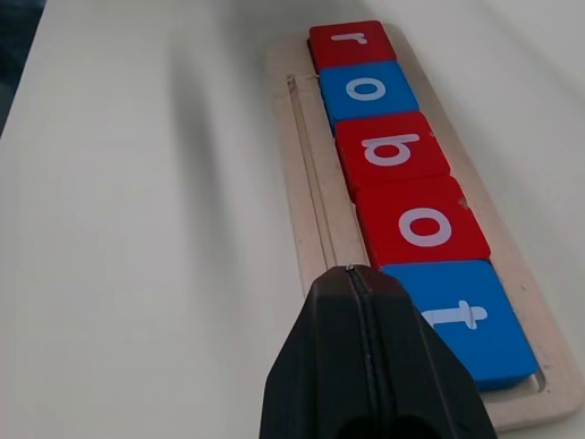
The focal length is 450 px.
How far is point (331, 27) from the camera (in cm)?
18.9
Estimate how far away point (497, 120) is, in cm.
17.2
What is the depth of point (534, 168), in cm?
15.7
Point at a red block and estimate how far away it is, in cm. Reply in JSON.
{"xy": [417, 221], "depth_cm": 12.4}
